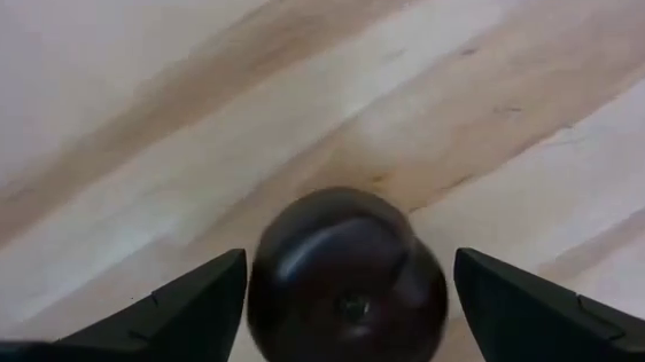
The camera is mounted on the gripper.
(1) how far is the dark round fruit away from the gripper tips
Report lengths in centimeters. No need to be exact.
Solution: 2 cm
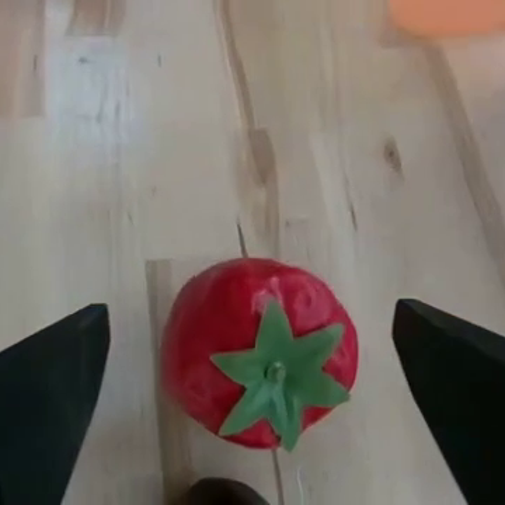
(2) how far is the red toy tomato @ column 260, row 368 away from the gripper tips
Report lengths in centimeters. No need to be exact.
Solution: 3 cm
